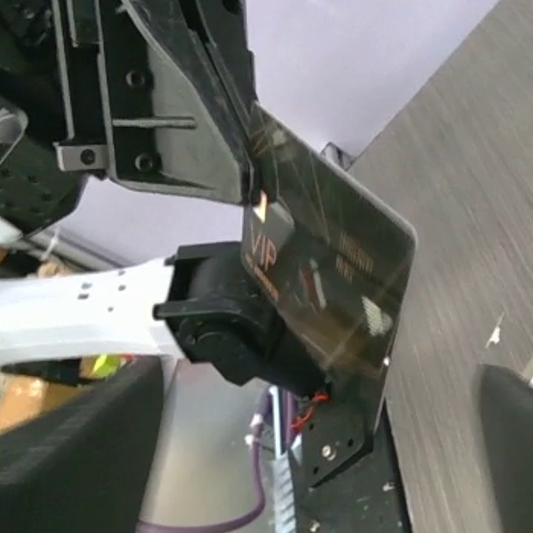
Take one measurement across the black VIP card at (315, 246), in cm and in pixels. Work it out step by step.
True size ≈ 4.1 cm
Edges: (273, 297), (363, 190)
Size in pixels = sqrt((363 - 273)^2 + (297 - 190)^2) = 140 px
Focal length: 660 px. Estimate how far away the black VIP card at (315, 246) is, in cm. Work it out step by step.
Depth = focal length * true size / size in pixels = 660 * 4.1 / 140 = 19.3 cm
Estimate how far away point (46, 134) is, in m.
0.33
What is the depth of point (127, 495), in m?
0.12
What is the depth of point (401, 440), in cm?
44.4
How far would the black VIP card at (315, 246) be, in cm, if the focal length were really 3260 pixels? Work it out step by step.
Depth = focal length * true size / size in pixels = 3260 * 4.1 / 140 = 95.5 cm
